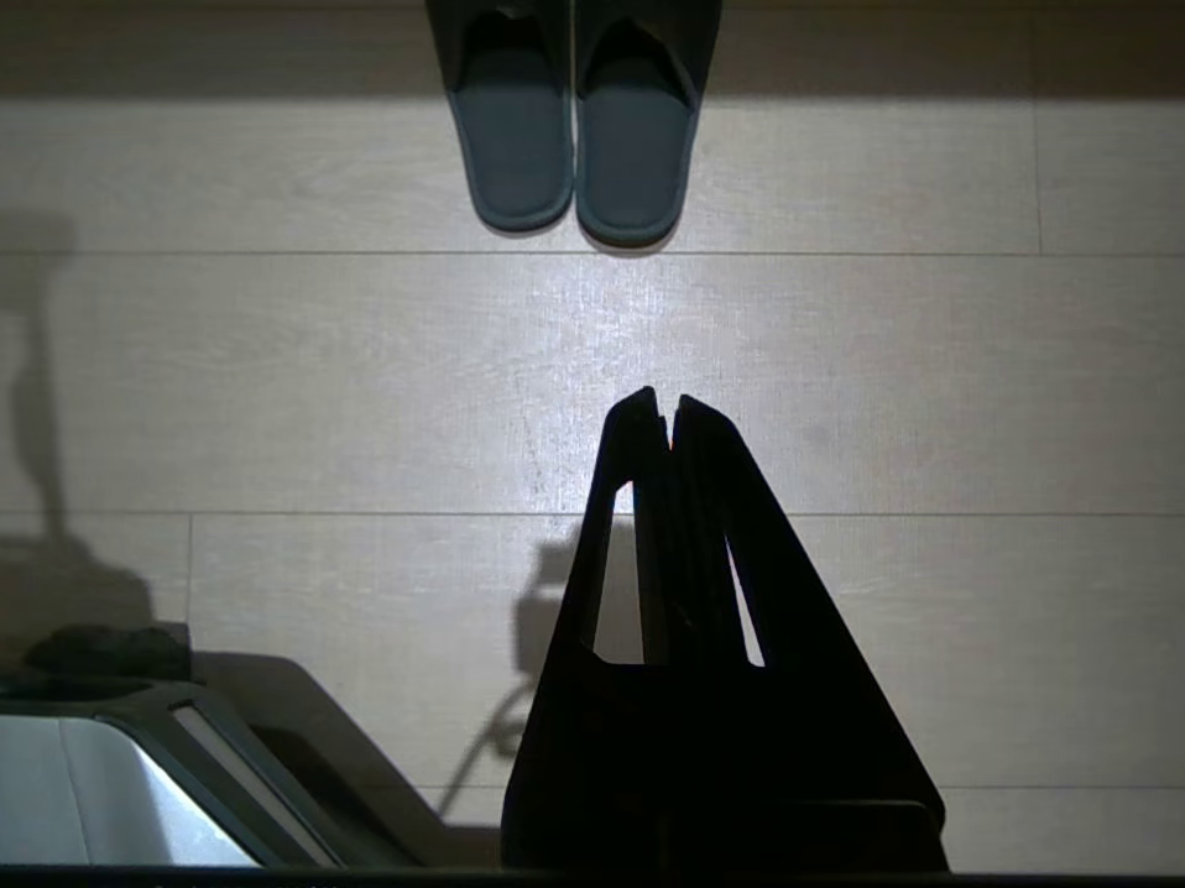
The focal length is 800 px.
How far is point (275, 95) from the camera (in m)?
0.615
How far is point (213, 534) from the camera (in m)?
0.590
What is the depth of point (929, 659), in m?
0.586
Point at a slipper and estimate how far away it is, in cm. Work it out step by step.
Position in the image: (500, 38)
Endpoints: (454, 116), (569, 112)
Size in the image = √((569 - 454)² + (116 - 112)²) = 115 px
True size ≈ 8.7 cm
Distance from the camera = focal length · true size / size in the image = 800 · 8.7 / 115 = 60.5 cm
